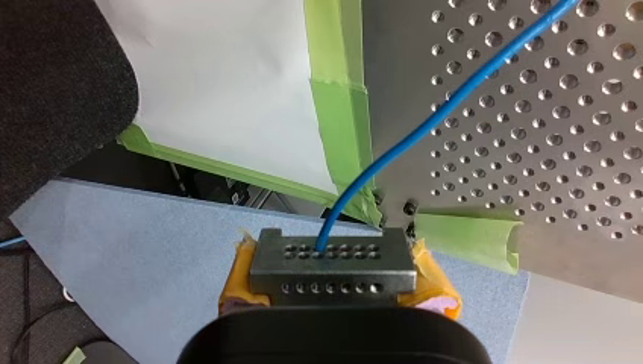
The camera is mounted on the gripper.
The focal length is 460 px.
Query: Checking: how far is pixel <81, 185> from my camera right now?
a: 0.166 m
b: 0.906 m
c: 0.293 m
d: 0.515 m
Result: d
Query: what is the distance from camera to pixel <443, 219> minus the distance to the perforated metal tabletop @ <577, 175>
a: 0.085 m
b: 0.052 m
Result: a
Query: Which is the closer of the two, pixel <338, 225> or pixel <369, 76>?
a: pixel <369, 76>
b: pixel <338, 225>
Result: a
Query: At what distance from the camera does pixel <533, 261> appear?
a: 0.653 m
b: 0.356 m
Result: b
